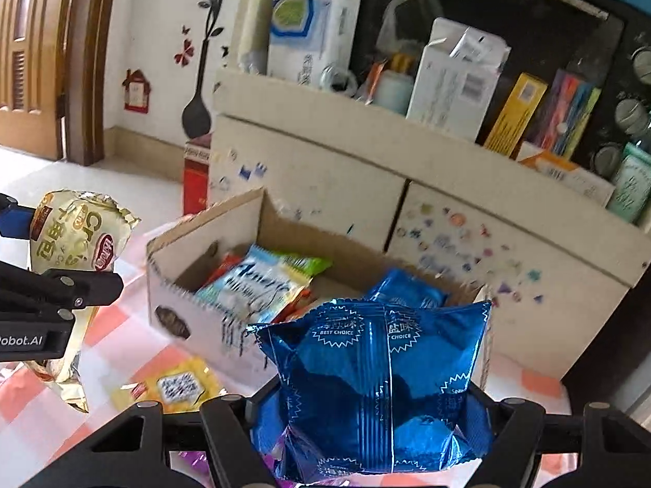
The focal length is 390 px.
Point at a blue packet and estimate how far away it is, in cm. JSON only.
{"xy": [373, 378], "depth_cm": 11.6}
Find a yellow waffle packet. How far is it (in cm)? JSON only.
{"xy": [79, 230], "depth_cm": 15.2}
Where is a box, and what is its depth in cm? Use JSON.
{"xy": [534, 158], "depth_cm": 35.3}
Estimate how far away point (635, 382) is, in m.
0.385
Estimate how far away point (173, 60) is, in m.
0.910
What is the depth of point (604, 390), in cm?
44.7
